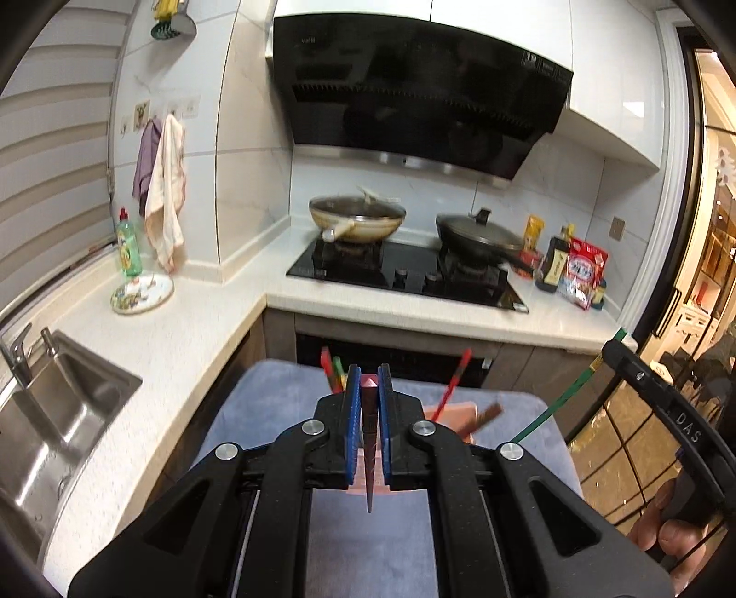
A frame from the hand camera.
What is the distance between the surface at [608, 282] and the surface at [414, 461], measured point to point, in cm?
Close to 136.8 centimetres.

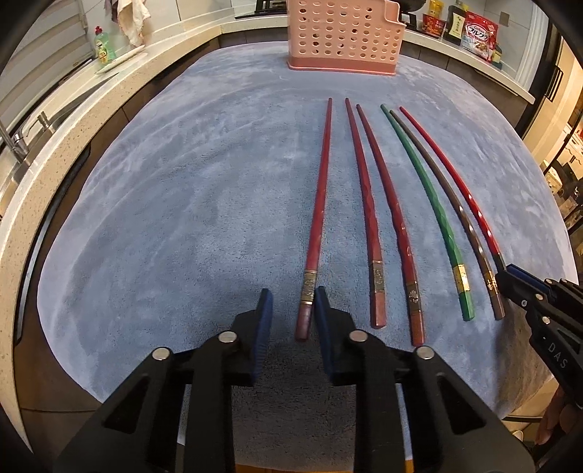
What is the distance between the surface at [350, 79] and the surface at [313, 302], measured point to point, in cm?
Close to 31.2 centimetres.

